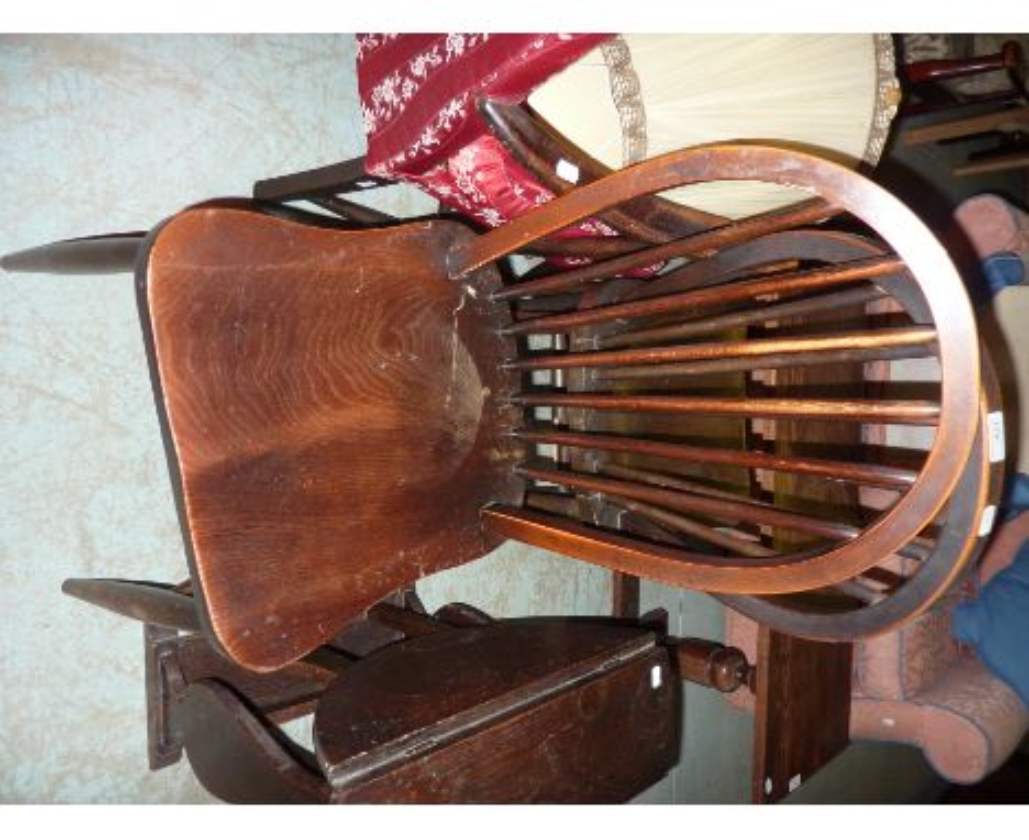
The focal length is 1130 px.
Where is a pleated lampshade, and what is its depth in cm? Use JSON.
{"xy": [728, 104], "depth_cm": 125.1}
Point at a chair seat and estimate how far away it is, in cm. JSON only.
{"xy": [319, 414], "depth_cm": 104.1}
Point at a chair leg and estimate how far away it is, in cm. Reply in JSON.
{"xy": [137, 601], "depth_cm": 112.7}
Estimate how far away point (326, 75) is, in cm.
154.4
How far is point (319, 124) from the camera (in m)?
1.543
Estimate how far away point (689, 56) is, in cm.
121.9
